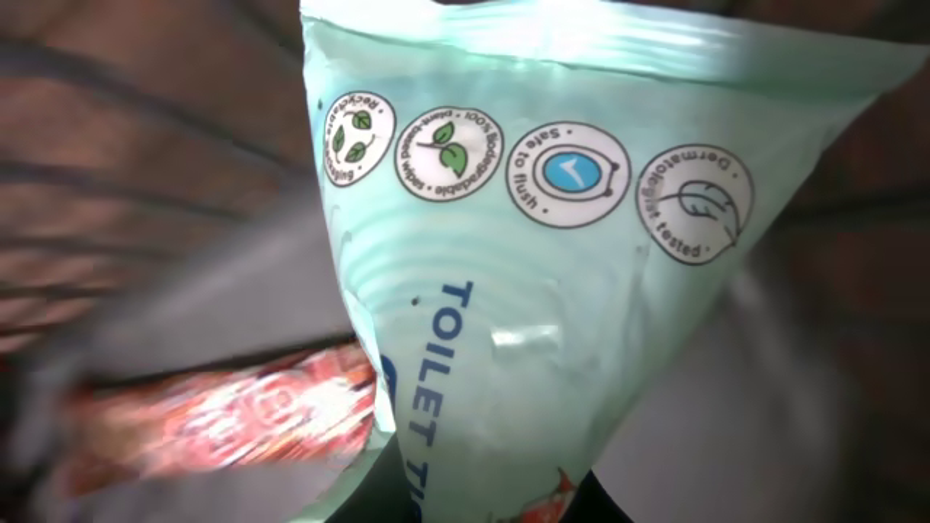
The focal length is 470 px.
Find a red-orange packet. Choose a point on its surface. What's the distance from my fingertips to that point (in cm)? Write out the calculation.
Where the fingertips would meet: pixel (463, 429), depth ≈ 9.5 cm
Red-orange packet: pixel (201, 422), depth ≈ 19.1 cm
Forward = object depth − fingertip depth = 19.1 − 9.5 = 9.6 cm
Right of the fingertips ≈ -10.8 cm
Down from the fingertips ≈ 3.2 cm
Total distance = √(forward² + right² + down²) = √(9.6² + (-10.8)² + 3.2²) = 14.8 cm
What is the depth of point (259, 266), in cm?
19.9
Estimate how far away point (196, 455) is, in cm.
19.4
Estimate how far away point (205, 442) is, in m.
0.192
